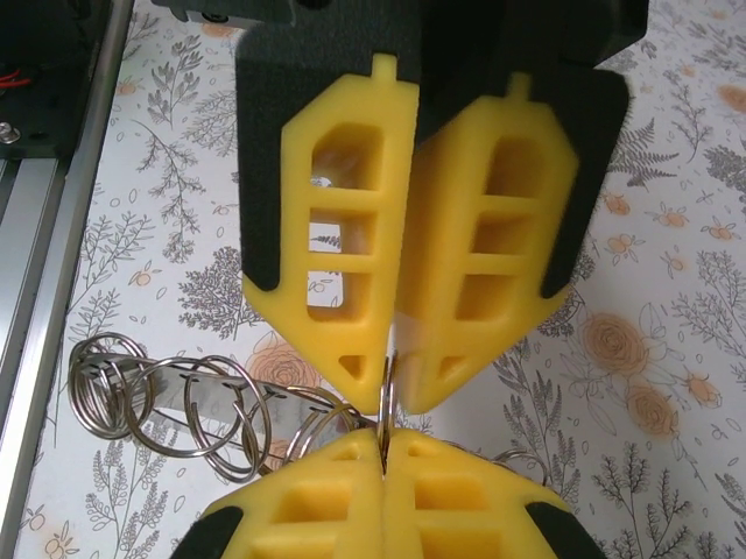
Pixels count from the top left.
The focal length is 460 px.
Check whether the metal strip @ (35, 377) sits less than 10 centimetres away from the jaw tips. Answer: no
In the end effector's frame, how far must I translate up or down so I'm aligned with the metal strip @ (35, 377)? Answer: down by 6.8 centimetres
